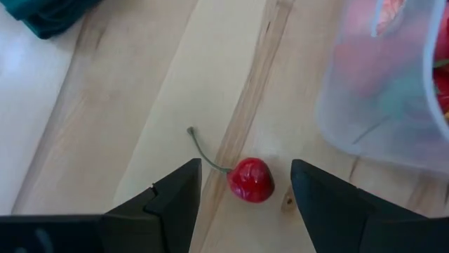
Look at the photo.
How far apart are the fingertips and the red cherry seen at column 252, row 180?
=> 1.1 centimeters
